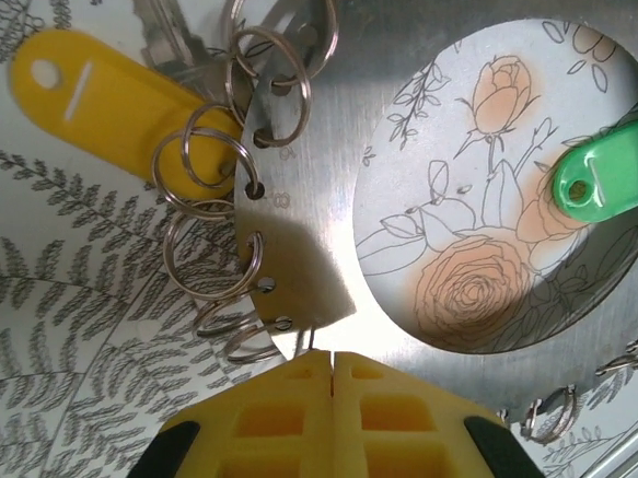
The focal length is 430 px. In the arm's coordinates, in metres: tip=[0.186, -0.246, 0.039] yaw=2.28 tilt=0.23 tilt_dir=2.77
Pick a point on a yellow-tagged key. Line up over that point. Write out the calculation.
Yellow-tagged key: pixel (87, 94)
Spot straight below the gripper: (314, 319)
Error right in the image ≈ -0.045 m
Error up in the image ≈ 0.060 m
Image right, in the arm's axes = (cos(yaw), sin(yaw)) = (cos(2.28), sin(2.28)) = (-0.651, 0.759)
Image up, in the arm's axes = (-sin(yaw), cos(yaw)) = (-0.759, -0.651)
Move = error right * image right + error up * image up = -0.045 * (-0.651, 0.759) + 0.060 * (-0.759, -0.651) = (-0.016, -0.073) m
New position = tip + move = (0.186, -0.246) + (-0.016, -0.073) = (0.170, -0.319) m
Length of the move = sqrt((-0.016)^2 + (-0.073)^2) = 0.075 m
Already lined up (within 0.02 m)? 0.075 >= 0.02, so no
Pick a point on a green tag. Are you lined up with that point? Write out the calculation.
Green tag: pixel (615, 174)
Spot straight below the gripper: (314, 319)
Error right in the image ≈ 0.087 m
Error up in the image ≈ 0.034 m
Image right, in the arm's axes = (cos(yaw), sin(yaw)) = (cos(2.28), sin(2.28)) = (-0.651, 0.759)
Image up, in the arm's axes = (-sin(yaw), cos(yaw)) = (-0.759, -0.651)
Move = error right * image right + error up * image up = 0.087 * (-0.651, 0.759) + 0.034 * (-0.759, -0.651) = (-0.082, 0.044) m
New position = tip + move = (0.186, -0.246) + (-0.082, 0.044) = (0.104, -0.202) m
Length of the move = sqrt((-0.082)^2 + 0.044^2) = 0.093 m
Lined up (within 0.02 m)? 0.093 >= 0.02, so no
